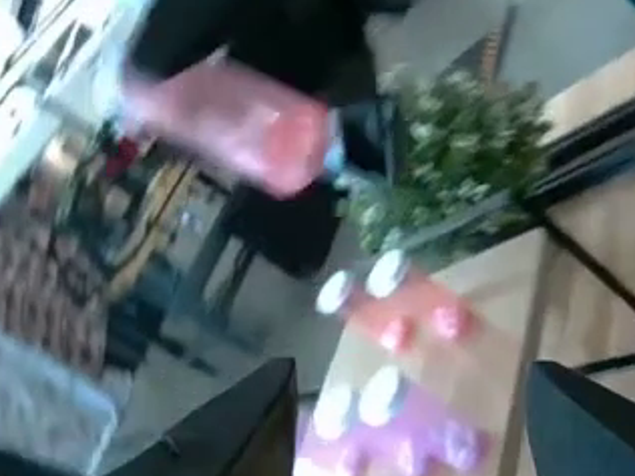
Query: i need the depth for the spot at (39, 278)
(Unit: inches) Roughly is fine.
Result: 150 in or so.
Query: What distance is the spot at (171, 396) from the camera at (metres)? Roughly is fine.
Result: Around 4.01 m.
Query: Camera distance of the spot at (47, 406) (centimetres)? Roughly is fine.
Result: Depth: 370 cm.
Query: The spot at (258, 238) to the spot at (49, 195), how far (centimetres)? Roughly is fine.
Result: My estimate is 134 cm.
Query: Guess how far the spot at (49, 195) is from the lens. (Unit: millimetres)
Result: 3916 mm.
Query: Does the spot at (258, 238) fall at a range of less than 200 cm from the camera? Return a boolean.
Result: False
